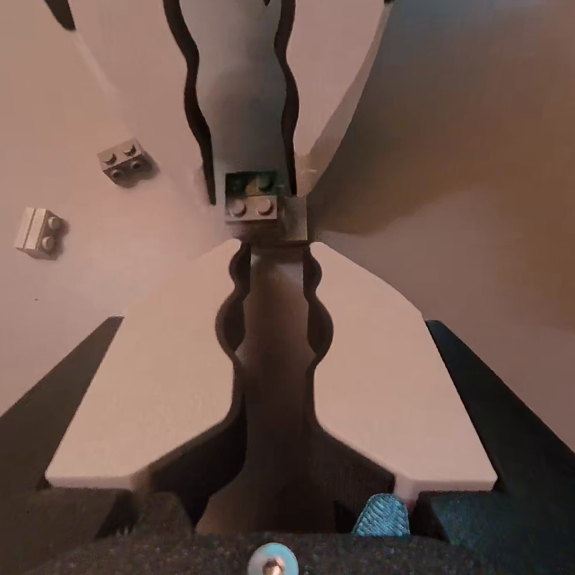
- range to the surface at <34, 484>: 6.1 centimeters
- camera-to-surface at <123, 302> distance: 15.3 centimeters
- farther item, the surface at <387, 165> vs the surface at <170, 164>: the surface at <387, 165>
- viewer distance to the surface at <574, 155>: 15.0 centimeters
